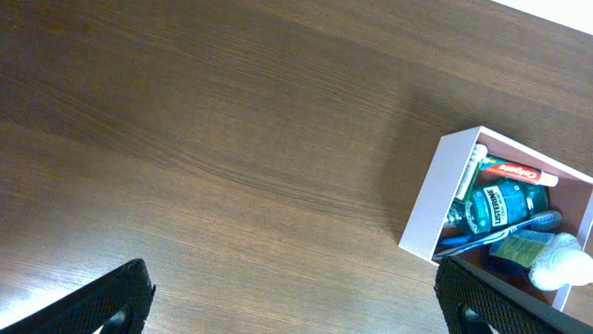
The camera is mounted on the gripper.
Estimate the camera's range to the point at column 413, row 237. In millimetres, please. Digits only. 437
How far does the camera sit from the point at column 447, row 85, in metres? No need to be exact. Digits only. 0.50
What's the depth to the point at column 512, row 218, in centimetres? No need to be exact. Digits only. 45
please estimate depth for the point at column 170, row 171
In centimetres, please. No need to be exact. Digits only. 45
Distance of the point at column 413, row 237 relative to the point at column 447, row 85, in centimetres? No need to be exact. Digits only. 26
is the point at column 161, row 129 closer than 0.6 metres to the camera Yes
